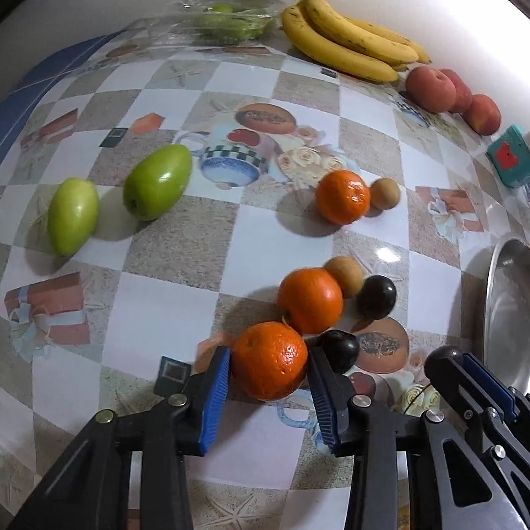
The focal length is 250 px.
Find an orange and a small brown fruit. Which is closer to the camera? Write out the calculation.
Orange: at (269, 354), depth ≈ 10.8 cm
Small brown fruit: at (346, 271), depth ≈ 13.7 cm
Comparison: 10.8 < 13.7
Closer to the camera: orange
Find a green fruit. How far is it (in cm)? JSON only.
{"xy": [154, 186], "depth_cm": 12.3}
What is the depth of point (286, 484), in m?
0.127
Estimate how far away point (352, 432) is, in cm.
6.7
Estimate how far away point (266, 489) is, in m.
0.124
